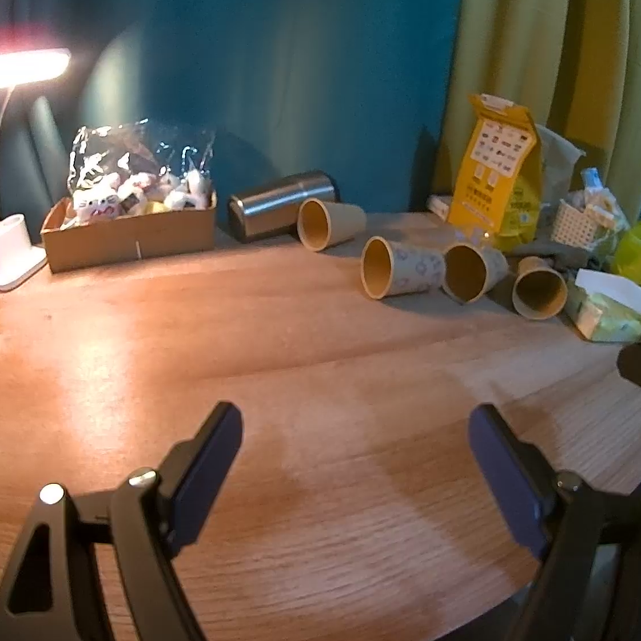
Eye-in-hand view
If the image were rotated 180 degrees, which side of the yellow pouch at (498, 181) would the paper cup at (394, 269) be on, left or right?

right

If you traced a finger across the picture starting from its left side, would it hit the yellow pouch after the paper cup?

yes

